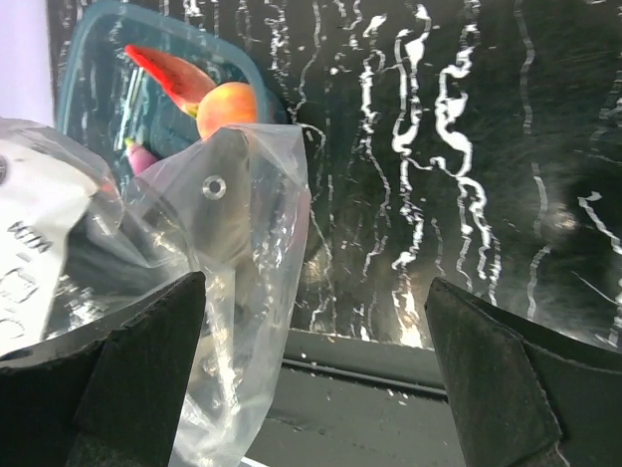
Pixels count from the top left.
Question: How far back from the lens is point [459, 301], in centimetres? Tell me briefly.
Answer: Seen from the camera, point [459, 301] lies at a depth of 11.5 cm.

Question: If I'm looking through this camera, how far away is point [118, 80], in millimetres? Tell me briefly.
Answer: The camera sees point [118, 80] at a depth of 583 mm.

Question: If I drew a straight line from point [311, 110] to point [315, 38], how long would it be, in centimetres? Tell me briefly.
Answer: Measured in 3D, the distance from point [311, 110] to point [315, 38] is 6.9 cm.

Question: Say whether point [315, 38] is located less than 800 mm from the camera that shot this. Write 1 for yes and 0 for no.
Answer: 1

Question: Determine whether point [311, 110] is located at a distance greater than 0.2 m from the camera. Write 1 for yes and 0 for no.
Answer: 1

